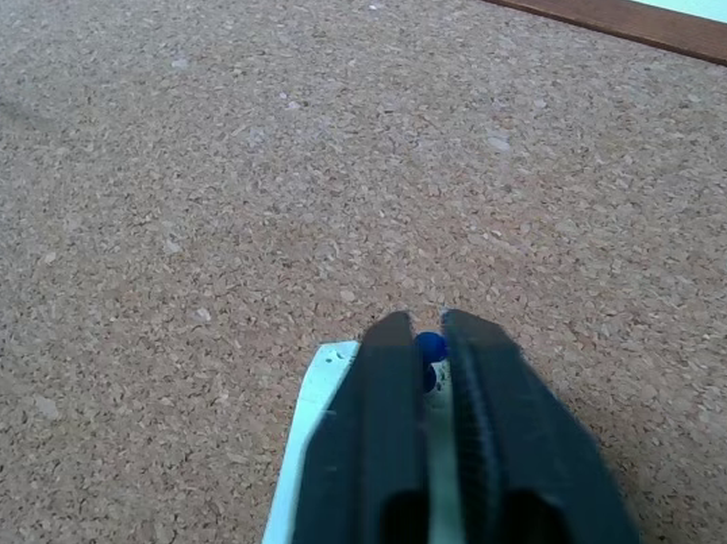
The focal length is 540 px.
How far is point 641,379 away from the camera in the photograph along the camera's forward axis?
10.9cm

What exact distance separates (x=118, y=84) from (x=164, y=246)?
0.268ft

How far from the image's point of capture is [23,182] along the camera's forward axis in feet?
0.550

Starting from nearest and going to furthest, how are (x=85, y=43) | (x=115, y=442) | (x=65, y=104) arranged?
(x=115, y=442) → (x=65, y=104) → (x=85, y=43)

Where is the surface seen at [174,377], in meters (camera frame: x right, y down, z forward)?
(-0.044, 0.024, 0.123)

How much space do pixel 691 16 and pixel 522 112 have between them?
0.069 metres

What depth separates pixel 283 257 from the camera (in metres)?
0.138

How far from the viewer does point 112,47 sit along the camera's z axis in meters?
0.204

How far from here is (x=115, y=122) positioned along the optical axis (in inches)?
7.02

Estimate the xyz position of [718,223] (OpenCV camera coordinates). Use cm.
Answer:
(8.7, -1.2, 12.7)

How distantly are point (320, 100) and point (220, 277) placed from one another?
69 mm

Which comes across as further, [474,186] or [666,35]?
[666,35]

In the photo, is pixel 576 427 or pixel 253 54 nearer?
pixel 576 427

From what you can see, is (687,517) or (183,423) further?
(183,423)

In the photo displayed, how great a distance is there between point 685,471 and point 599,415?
18 mm

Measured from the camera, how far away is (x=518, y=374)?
0.076 metres

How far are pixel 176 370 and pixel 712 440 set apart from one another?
4.51 inches

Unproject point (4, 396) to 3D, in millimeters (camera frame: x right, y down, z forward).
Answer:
(-85, 30, 126)

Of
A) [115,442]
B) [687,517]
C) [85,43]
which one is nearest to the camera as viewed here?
[687,517]

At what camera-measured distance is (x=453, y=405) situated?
0.082 m

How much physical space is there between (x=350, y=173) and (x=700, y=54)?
11.3cm

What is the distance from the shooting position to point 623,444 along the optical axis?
0.103 m

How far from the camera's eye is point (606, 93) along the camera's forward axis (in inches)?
6.17
